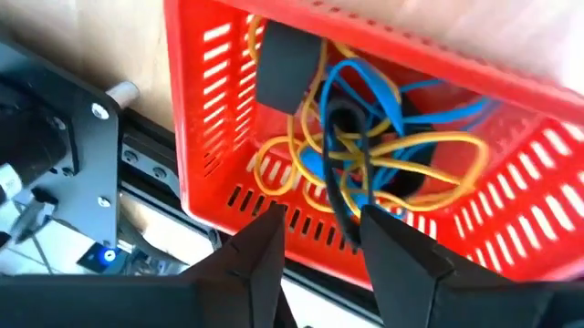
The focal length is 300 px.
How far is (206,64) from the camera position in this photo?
0.342 ft

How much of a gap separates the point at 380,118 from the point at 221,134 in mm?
72

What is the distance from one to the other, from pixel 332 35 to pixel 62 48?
0.616 feet

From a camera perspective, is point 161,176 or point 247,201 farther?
point 161,176

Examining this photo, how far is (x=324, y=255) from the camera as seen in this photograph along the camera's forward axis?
5.98 inches

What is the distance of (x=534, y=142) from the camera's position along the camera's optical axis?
0.126 meters

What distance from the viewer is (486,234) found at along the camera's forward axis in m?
0.141

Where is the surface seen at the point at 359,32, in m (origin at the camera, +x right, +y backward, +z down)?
(0.016, -0.071, -0.033)

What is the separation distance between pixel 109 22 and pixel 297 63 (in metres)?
0.122

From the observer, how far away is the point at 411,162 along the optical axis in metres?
0.135

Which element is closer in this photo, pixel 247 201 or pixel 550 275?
pixel 550 275

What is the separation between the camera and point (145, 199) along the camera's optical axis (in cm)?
23.4

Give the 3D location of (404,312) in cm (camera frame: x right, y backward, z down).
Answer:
(2.7, -7.2, 3.6)

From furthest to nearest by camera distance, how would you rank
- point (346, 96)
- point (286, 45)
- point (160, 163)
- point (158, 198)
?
point (158, 198), point (160, 163), point (346, 96), point (286, 45)

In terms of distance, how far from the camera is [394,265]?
0.077m

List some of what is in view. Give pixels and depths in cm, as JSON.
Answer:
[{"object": "red tray", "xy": [219, 156], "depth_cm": 14.9}]

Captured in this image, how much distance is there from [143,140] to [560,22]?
20.9 cm

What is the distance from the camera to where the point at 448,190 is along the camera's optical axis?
159 millimetres
